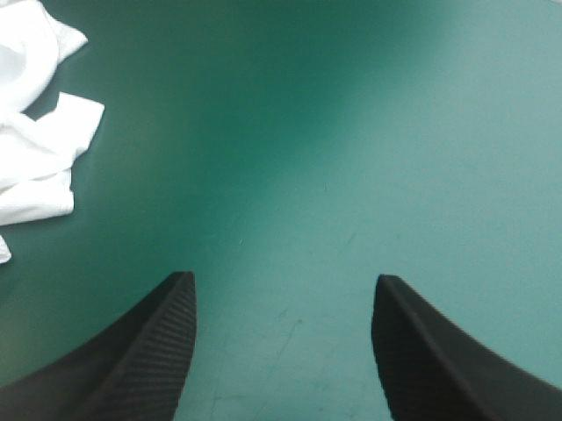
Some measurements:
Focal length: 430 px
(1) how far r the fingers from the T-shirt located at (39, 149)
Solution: 32.7 centimeters
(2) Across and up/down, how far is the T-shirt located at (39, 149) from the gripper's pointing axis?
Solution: left 20.5 centimeters, then down 2.5 centimeters
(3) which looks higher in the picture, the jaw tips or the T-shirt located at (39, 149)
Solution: the T-shirt located at (39, 149)
